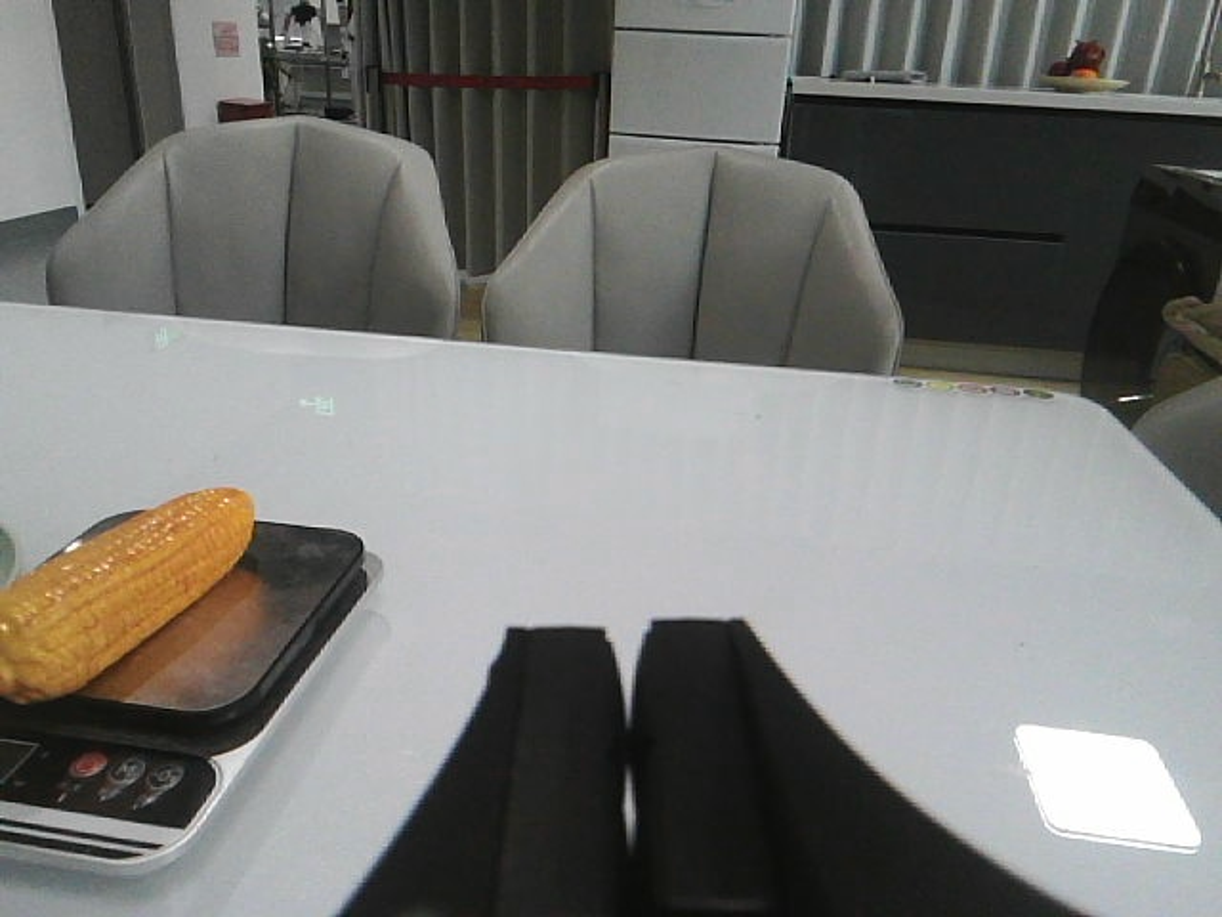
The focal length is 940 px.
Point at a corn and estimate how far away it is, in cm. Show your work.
Pixel: (83, 610)
Edge pixels: (89, 541), (150, 636)
Apparent span = sqrt((150 - 89)^2 + (636 - 541)^2) = 113 px
True span: about 4.5 cm
Depth = focal length * true span / apparent span = 940 * 4.5 / 113 = 37.4 cm
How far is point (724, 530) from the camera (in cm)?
57.0
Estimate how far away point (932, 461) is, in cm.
68.3
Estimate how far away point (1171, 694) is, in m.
0.441
